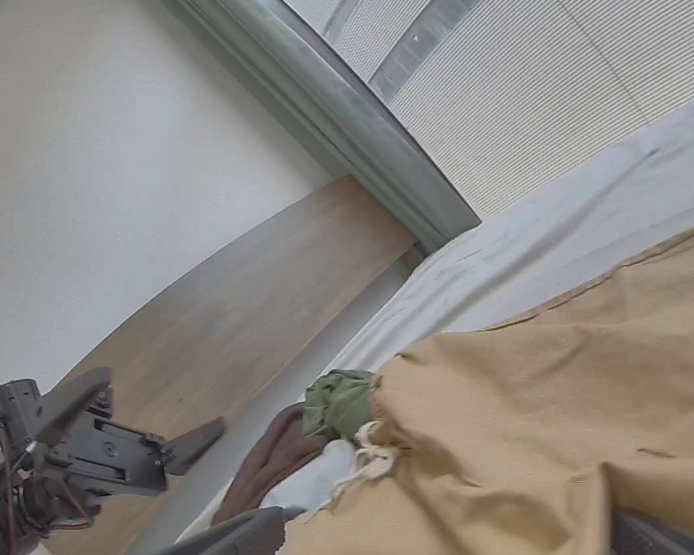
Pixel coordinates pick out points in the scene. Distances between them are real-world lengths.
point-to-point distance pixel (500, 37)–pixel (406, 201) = 25 in
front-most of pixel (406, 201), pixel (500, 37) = pixel (500, 37)
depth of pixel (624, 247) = 10 in
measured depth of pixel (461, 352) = 11 in
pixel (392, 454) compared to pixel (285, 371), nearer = pixel (392, 454)
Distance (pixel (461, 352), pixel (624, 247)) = 8 in
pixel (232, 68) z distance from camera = 58 in
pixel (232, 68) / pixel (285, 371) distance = 52 in
